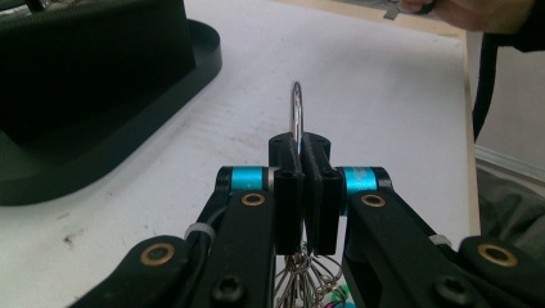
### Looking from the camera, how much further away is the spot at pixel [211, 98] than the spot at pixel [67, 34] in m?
roughly 0.08 m

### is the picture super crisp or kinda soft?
kinda soft and a bit grainy

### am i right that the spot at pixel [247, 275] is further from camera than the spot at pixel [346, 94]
no

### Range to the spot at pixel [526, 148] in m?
roughly 1.21 m

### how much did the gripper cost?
can't tell from the photo

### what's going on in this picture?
a black robot gripper with blue accents is holding a curved shiny metal thing over a white tabletop, with some thin metal wires or rings bunched below and a hand near the top right corner.

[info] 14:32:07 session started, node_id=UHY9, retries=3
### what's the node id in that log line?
UHY9

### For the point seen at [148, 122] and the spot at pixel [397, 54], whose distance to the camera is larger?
the spot at pixel [397, 54]

